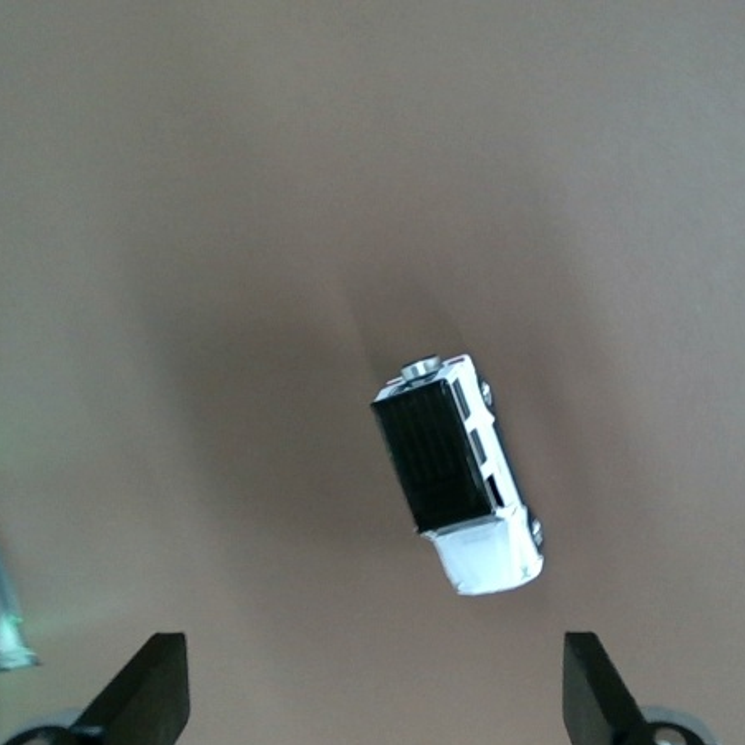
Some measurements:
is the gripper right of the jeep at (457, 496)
No.
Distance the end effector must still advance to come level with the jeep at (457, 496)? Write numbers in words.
Fourteen centimetres.
